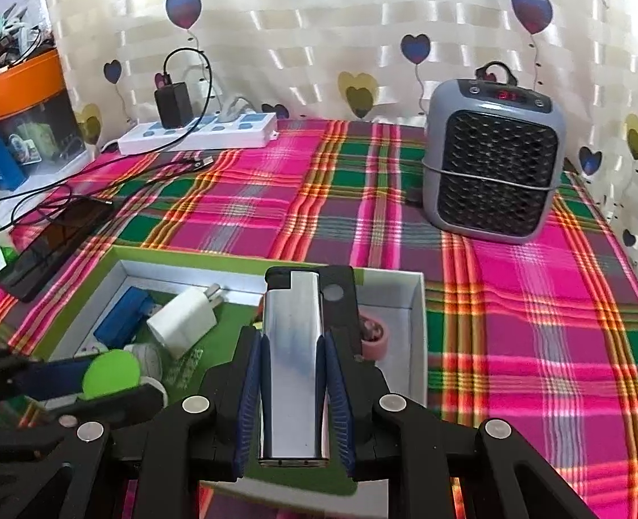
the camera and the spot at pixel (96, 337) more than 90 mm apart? yes
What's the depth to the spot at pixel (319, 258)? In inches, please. That's 11.1 in.
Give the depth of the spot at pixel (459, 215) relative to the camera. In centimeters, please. Roughly 27.2 cm from the viewpoint.
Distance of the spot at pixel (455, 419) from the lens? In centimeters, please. The depth is 17.6 cm.
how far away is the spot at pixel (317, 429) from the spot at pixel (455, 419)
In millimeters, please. Looks like 117 mm.
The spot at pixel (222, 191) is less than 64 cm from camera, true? yes
